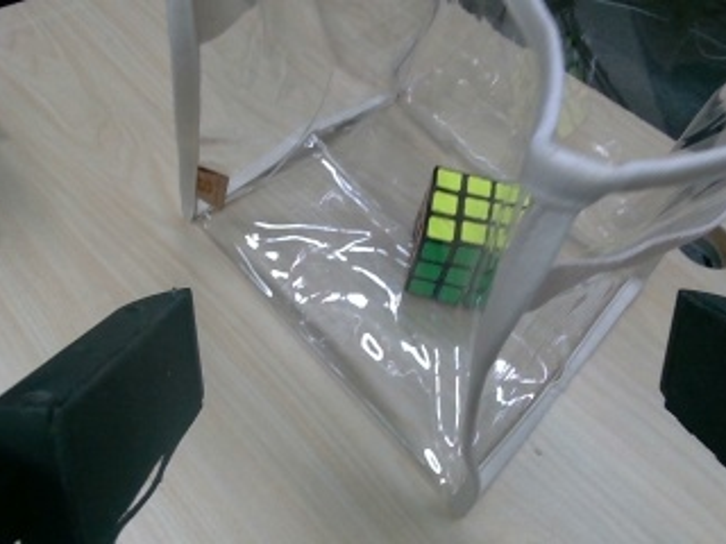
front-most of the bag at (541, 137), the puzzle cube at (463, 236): the bag
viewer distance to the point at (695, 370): 8 centimetres
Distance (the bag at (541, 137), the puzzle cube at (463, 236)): 17 centimetres
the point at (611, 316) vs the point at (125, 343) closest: the point at (125, 343)
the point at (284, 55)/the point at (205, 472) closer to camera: the point at (205, 472)
